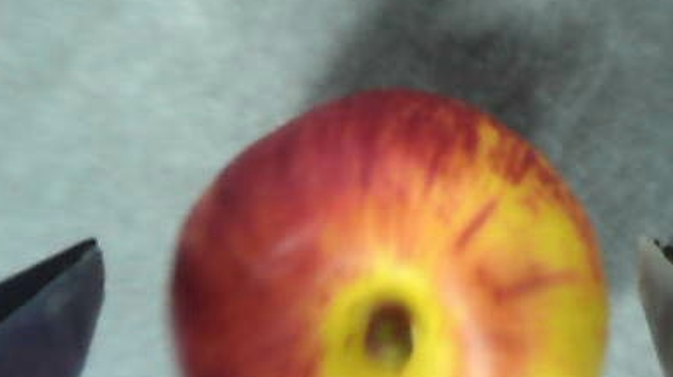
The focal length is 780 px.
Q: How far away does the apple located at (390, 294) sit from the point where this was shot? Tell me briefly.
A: Approximately 11.8 centimeters.
